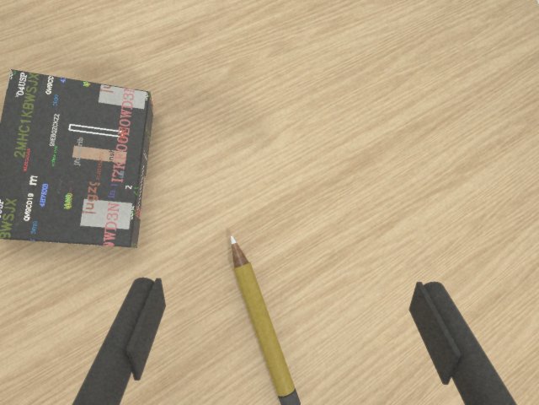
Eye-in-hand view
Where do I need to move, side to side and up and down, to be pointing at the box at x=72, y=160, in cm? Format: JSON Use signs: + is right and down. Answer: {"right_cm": -9.9, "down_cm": -2.3}
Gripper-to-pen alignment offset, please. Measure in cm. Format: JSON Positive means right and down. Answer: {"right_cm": -1.0, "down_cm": 6.5}
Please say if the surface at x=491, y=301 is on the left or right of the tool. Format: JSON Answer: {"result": "right"}
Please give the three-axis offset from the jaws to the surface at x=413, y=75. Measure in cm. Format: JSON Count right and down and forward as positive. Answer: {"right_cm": 9.5, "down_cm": -4.3, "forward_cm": 17.1}
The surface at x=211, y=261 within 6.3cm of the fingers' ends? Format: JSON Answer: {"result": false}
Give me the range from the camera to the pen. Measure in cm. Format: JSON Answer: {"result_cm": 19.0}
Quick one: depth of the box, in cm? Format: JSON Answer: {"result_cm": 16.5}
